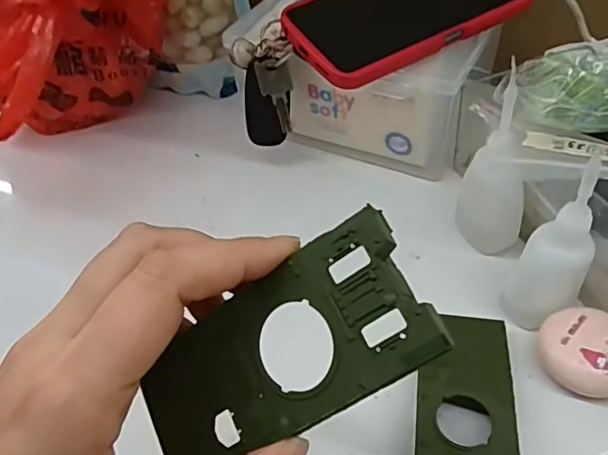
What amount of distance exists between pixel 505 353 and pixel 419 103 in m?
0.171

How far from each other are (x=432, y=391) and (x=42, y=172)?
15.62 inches

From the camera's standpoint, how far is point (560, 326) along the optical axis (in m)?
0.288

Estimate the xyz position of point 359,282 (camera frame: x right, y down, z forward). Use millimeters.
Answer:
(16, 16, 153)

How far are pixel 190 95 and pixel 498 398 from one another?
0.377 metres

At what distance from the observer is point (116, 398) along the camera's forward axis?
0.450 feet

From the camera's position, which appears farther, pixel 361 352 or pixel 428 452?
pixel 428 452

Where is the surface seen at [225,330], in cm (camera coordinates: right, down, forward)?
(-2.6, 3.3, 17.6)

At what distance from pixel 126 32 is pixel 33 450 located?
0.374m

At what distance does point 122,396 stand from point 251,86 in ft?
0.940

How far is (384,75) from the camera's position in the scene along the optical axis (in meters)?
0.348

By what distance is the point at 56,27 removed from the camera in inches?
14.05

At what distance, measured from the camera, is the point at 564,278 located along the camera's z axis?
0.284 m

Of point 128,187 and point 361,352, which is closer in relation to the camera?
point 361,352

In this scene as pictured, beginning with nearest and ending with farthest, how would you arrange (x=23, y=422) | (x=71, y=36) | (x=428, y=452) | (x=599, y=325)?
(x=23, y=422), (x=428, y=452), (x=599, y=325), (x=71, y=36)

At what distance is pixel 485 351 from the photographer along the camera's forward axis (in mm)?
288

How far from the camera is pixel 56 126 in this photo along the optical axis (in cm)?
47.8

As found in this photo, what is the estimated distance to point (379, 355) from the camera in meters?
0.148

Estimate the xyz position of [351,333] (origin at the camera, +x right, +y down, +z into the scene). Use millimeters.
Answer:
(13, 30, 152)

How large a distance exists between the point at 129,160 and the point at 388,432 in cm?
33.1

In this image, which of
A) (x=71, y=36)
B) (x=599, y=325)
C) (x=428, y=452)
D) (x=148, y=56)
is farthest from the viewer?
(x=148, y=56)

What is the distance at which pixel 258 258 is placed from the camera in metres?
0.158

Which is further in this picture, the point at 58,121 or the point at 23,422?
the point at 58,121
